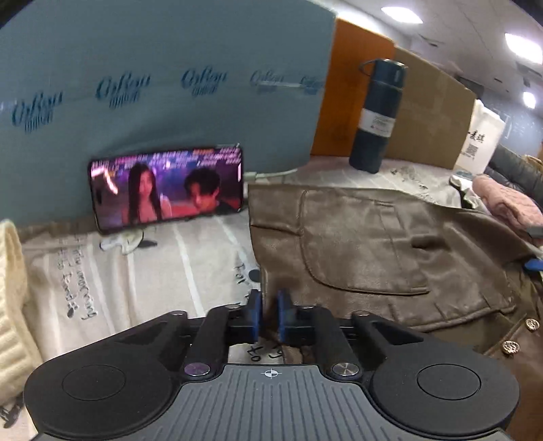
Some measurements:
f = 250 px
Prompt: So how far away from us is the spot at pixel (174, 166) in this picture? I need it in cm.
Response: 21.2

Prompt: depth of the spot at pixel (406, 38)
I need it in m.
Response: 3.338

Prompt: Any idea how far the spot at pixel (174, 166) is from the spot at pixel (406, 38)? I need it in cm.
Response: 561.5

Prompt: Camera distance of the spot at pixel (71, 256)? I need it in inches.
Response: 6.3

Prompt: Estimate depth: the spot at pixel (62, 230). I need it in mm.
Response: 179

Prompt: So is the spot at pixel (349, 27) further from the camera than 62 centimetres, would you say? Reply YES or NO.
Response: NO.

